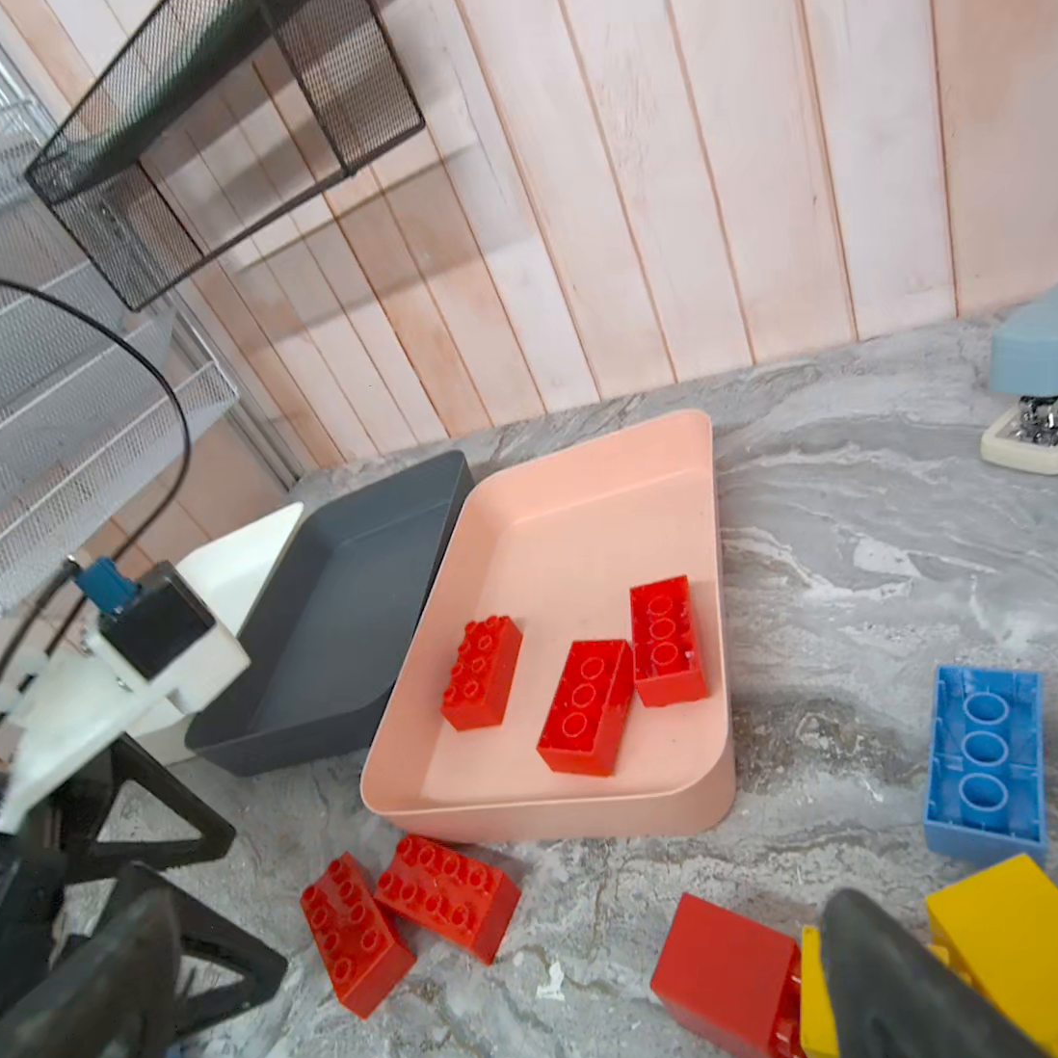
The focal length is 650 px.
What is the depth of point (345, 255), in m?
0.673
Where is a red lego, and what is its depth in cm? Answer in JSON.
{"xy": [726, 981], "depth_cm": 20.3}
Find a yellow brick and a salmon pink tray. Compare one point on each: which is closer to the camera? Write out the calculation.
Yellow brick: at (1020, 940), depth ≈ 17.7 cm
Salmon pink tray: at (590, 523), depth ≈ 46.4 cm
Depths: 17.7 < 46.4
Closer to the camera: yellow brick
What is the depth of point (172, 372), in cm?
74.3
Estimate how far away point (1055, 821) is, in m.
0.219
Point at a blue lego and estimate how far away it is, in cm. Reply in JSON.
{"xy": [982, 820], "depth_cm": 21.5}
